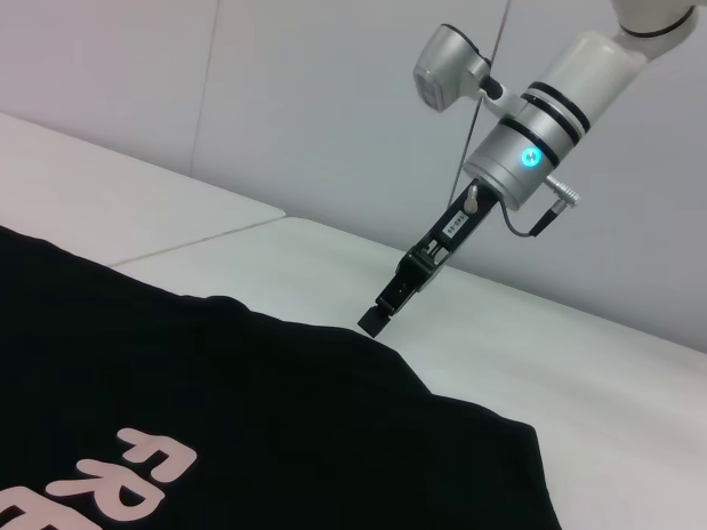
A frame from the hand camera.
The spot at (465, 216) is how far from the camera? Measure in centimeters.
49.0 cm
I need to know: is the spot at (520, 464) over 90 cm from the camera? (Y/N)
N
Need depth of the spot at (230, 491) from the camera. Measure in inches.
13.4 in
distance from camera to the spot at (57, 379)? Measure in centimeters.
39.9 cm
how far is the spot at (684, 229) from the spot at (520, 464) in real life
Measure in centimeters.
45.4 cm
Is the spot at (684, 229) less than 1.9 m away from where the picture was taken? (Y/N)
Y
